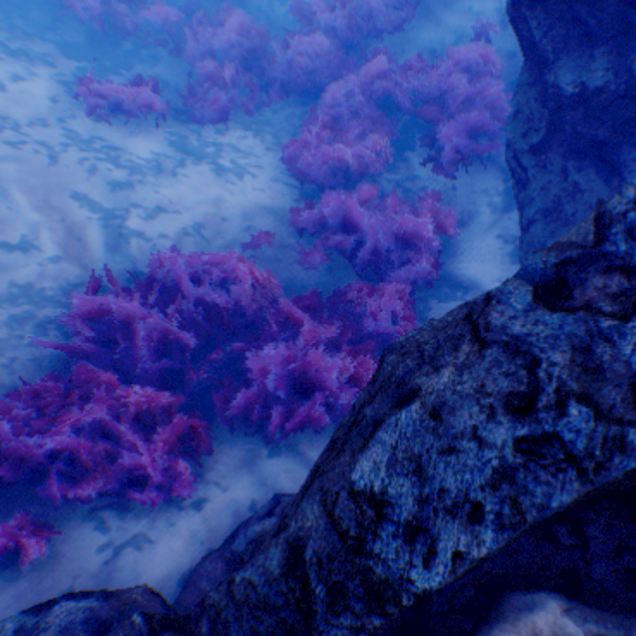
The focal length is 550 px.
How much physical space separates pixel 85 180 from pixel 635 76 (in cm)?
663

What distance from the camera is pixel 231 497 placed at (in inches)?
194

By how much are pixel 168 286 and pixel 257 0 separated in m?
7.62

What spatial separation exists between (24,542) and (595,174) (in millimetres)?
5809

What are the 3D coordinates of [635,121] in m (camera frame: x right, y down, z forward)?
(2.98, -1.84, 4.82)

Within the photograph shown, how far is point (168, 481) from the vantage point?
4733mm

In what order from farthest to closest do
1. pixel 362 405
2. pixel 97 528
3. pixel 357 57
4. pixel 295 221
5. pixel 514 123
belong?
pixel 357 57, pixel 295 221, pixel 514 123, pixel 97 528, pixel 362 405

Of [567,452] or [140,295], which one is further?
[140,295]

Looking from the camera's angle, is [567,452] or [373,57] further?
[373,57]

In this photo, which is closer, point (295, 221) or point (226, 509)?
point (226, 509)

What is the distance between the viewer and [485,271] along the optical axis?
7.13 metres

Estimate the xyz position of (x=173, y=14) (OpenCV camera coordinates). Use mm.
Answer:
(-2465, -5396, 10657)

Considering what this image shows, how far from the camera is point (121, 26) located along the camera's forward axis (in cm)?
1077

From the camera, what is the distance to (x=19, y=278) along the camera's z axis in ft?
21.6

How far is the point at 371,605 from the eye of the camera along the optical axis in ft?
6.25

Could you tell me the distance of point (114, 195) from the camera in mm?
7751

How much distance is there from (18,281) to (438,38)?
7.23 meters

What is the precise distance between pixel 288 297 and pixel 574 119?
3.78 m

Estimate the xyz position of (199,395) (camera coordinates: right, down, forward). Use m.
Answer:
(-1.16, 0.80, 5.88)

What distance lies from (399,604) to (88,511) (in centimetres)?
360

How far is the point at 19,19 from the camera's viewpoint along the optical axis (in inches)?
412

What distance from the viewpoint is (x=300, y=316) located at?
20.1ft

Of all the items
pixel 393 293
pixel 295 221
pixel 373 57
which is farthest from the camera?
pixel 373 57
